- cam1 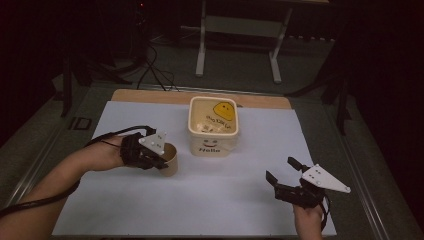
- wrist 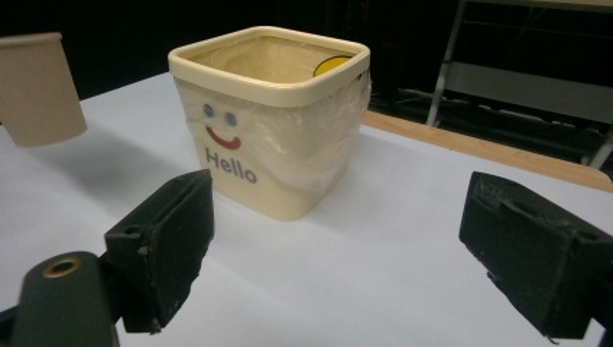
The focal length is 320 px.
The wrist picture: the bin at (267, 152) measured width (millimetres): 175
